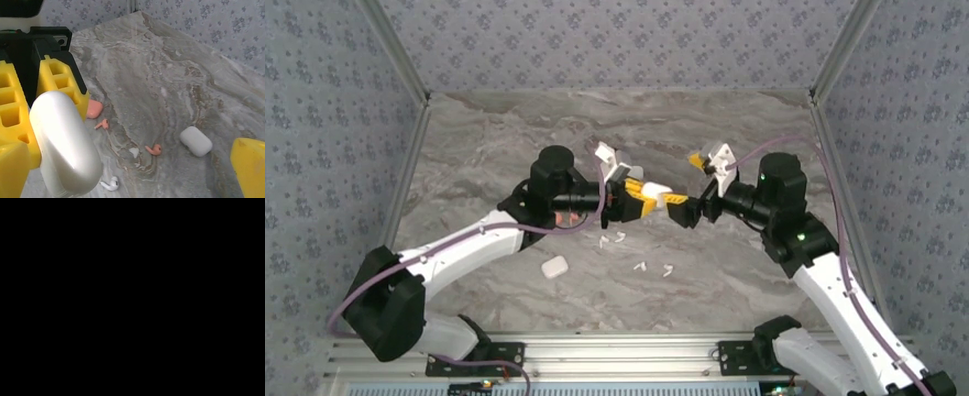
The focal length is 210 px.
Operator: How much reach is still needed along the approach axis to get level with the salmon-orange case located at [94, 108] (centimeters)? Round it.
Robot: 31 centimetres
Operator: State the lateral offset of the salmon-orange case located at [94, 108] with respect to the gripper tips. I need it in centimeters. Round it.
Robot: Left by 8 centimetres
